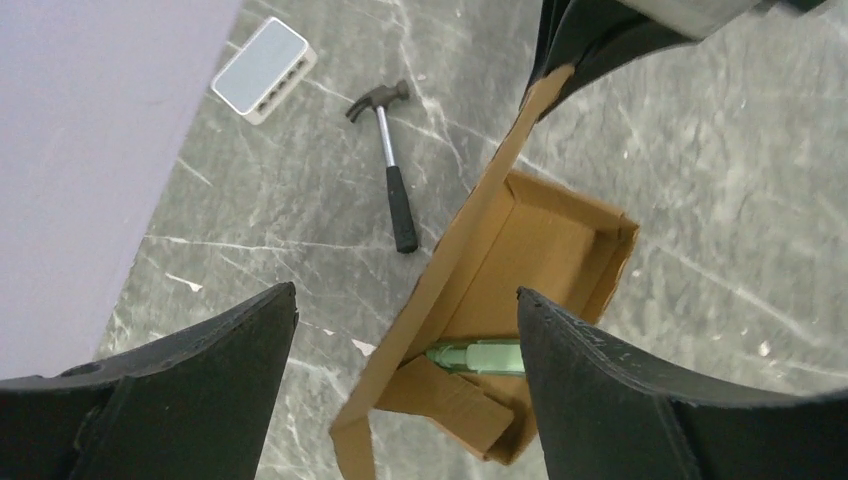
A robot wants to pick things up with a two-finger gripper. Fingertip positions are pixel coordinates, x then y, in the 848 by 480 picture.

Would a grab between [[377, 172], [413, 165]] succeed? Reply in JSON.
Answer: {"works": true}

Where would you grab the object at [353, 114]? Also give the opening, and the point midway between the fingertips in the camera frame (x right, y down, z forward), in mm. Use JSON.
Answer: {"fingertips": [[378, 170], [413, 165]], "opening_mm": 34, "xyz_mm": [-25, -69, 403]}

